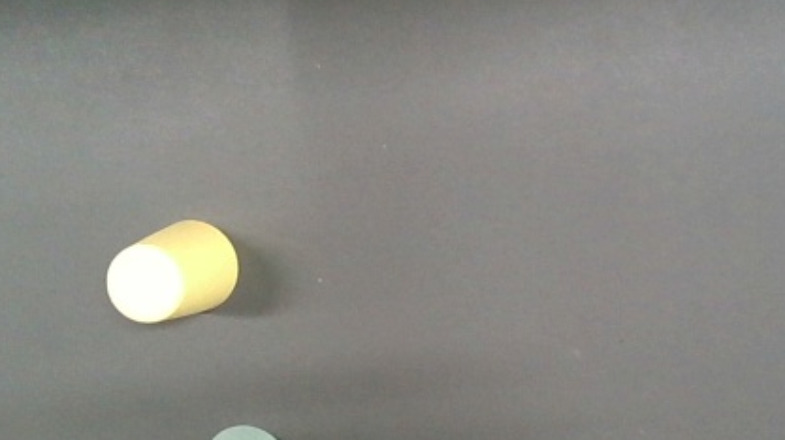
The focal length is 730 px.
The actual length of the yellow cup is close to 10.0 centimeters.
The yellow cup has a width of 6.6 centimeters.
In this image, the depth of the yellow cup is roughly 51.7 centimeters.
